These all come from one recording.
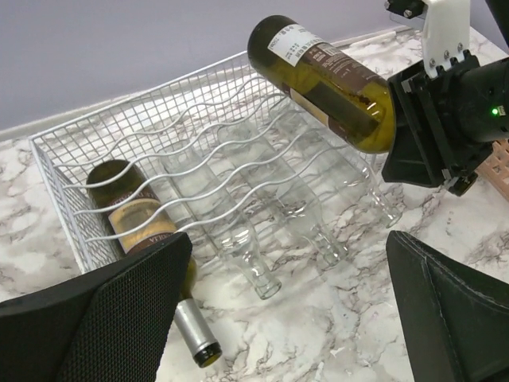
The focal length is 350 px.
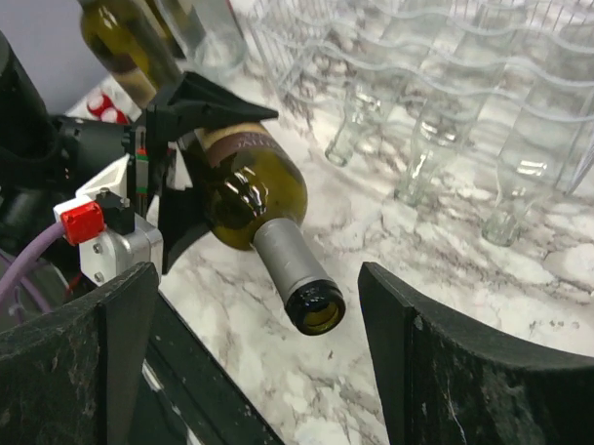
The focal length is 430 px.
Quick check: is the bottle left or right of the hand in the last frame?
left

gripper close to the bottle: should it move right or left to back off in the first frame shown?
left

